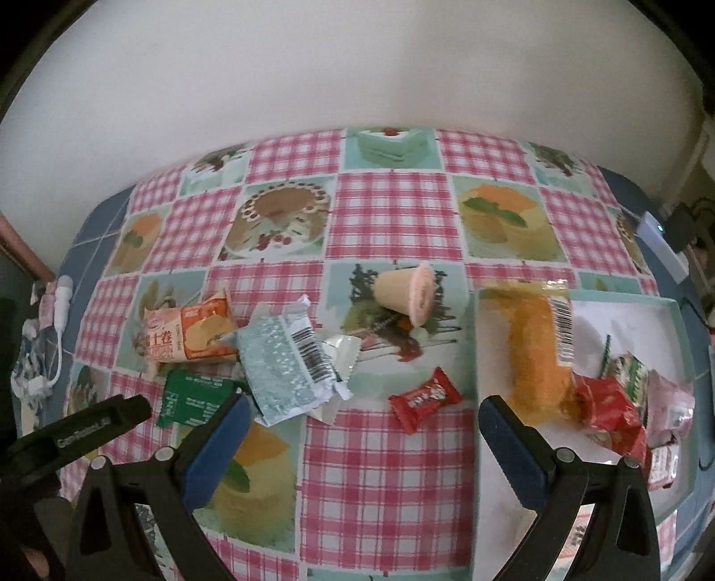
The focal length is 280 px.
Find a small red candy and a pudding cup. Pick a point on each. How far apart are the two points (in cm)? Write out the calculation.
Small red candy: pixel (425, 398), depth ≈ 17.0 cm
Pudding cup: pixel (409, 295), depth ≈ 17.8 cm
Offset in the image plane ≈ 6.8 cm
Depth offset = 17.8 − 17.0 = 0.8 cm
Total distance = √(offset in the image plane² + depth offset²) = √(6.8² + 0.8²) = 6.8 cm
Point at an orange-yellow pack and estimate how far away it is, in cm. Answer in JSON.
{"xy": [536, 353], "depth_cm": 14.3}
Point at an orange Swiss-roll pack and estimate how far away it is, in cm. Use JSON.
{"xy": [186, 335], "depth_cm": 18.4}
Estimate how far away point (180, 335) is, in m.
0.183
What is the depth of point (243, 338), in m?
0.161
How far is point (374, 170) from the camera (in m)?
0.285
